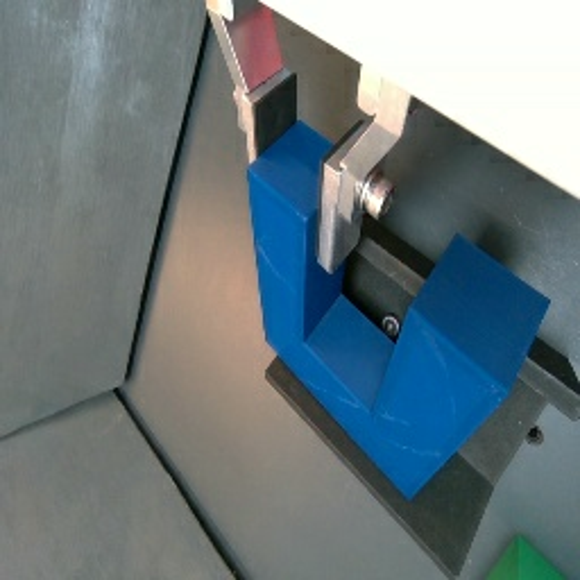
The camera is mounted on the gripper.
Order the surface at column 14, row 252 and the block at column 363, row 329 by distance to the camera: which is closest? block at column 363, row 329
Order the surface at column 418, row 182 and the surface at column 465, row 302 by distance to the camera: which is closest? surface at column 465, row 302
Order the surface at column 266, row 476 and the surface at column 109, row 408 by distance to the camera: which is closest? surface at column 266, row 476
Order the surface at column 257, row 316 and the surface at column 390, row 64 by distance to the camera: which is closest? surface at column 390, row 64
